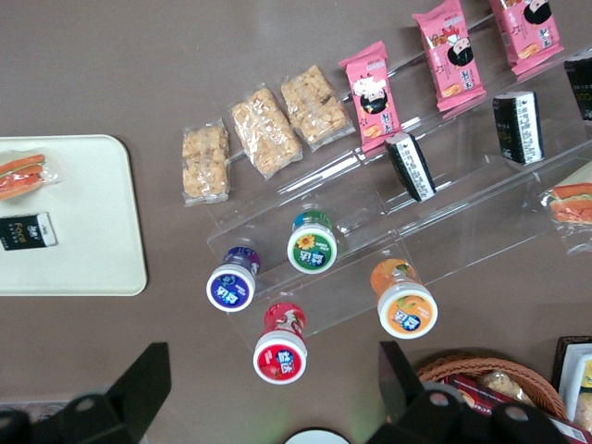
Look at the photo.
remaining stroke from the fingertips to the blue bottle at (232,284): 24.8 centimeters
axial distance tip to the green gum at (312,243): 24.2 centimeters
lateral move to align with the green gum at (312,243): Right by 2.2 centimeters
hand lateral shift for the blue bottle at (232,284): Left by 6.9 centimeters
